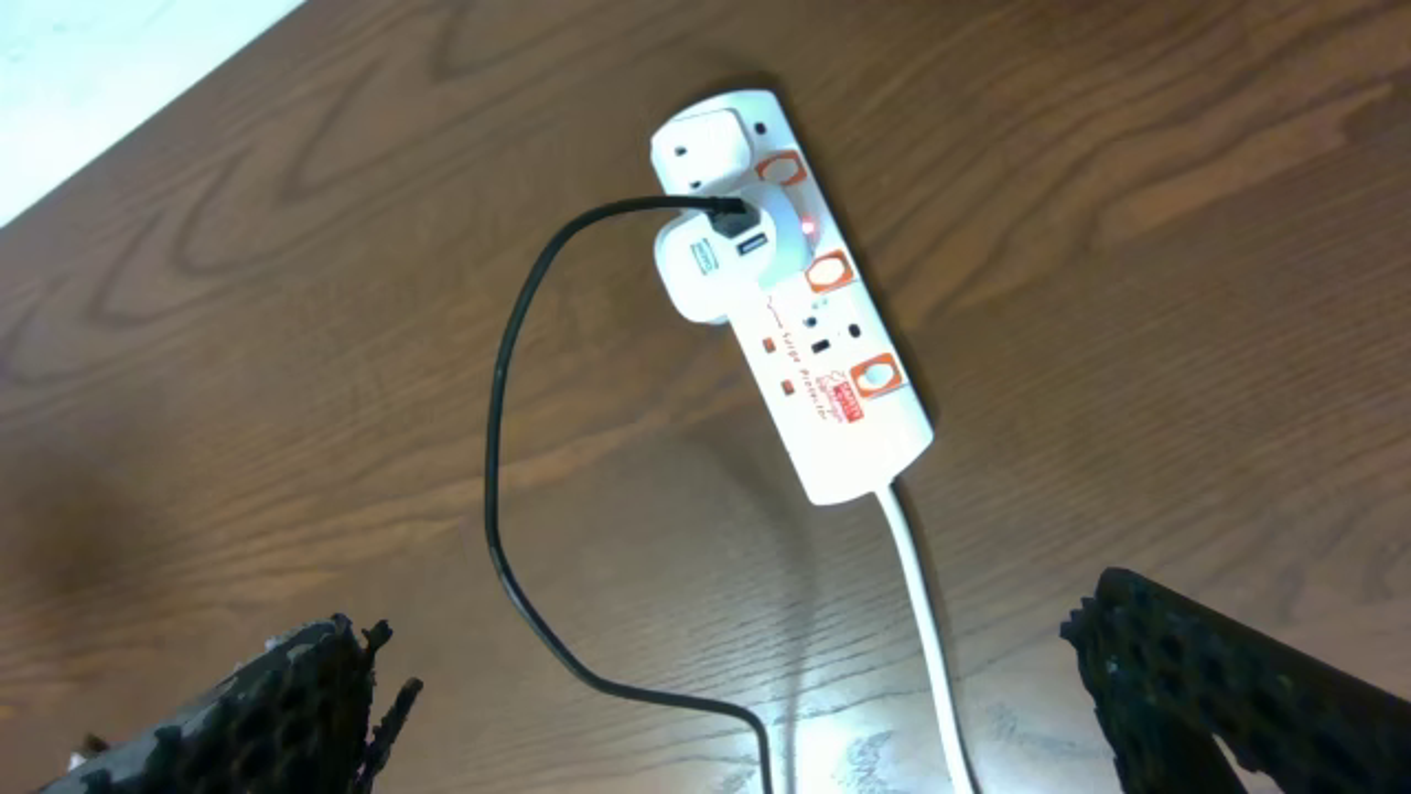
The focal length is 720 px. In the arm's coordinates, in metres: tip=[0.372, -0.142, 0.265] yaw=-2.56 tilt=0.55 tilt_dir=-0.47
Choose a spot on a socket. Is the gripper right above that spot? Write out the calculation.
Socket: at (799, 331)
Spot straight below the gripper: (857, 488)
Offset right in the picture ≈ -0.027 m
Offset up in the picture ≈ 0.074 m
Picture right, in the arm's axes = (cos(yaw), sin(yaw)) = (cos(-2.56), sin(-2.56)) = (-0.836, -0.549)
Picture up, in the arm's axes = (-sin(yaw), cos(yaw)) = (0.549, -0.836)
Move = offset right × picture right + offset up × picture up = -0.027 × (-0.836, -0.549) + 0.074 × (0.549, -0.836) = (0.063, -0.047) m
Goal = tip + move = (0.372, -0.142) + (0.063, -0.047) = (0.435, -0.189) m
Distance to move = √(0.063² + (-0.047)²) = 0.079 m
Lined up (within 0.02 m)? 0.079 ≥ 0.02, so no
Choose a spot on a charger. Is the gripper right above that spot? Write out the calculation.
Charger: at (763, 239)
Spot straight below the gripper: (857, 488)
Offset right in the picture ≈ -0.037 m
Offset up in the picture ≈ 0.112 m
Picture right, in the arm's axes = (cos(yaw), sin(yaw)) = (cos(-2.56), sin(-2.56)) = (-0.836, -0.549)
Picture up, in the arm's axes = (-sin(yaw), cos(yaw)) = (0.549, -0.836)
Move = offset right × picture right + offset up × picture up = -0.037 × (-0.836, -0.549) + 0.112 × (0.549, -0.836) = (0.092, -0.073) m
Goal = tip + move = (0.372, -0.142) + (0.092, -0.073) = (0.464, -0.215) m
Distance to move = √(0.092² + (-0.073)²) = 0.117 m
Lined up (within 0.02 m)? 0.117 ≥ 0.02, so no
